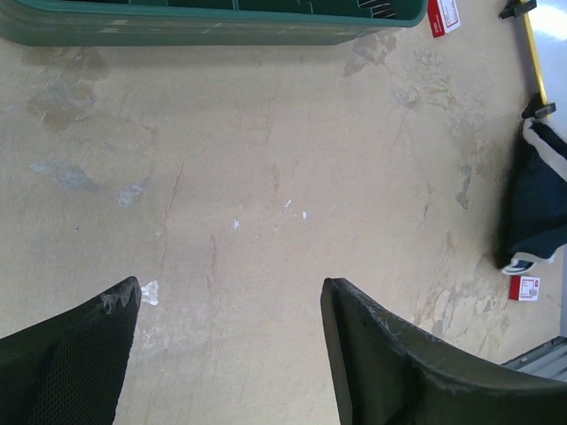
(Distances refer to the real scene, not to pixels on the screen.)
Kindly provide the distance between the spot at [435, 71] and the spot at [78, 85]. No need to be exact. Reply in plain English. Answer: Looks like 397 mm.
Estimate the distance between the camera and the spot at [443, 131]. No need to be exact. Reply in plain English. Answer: Its depth is about 498 mm.
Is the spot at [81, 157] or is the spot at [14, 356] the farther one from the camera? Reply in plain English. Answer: The spot at [81, 157], it's more distant.
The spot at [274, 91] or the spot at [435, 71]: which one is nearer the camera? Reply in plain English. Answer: The spot at [274, 91] is closer.
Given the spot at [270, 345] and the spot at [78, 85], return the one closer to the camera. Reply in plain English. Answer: The spot at [78, 85], by the look of it.
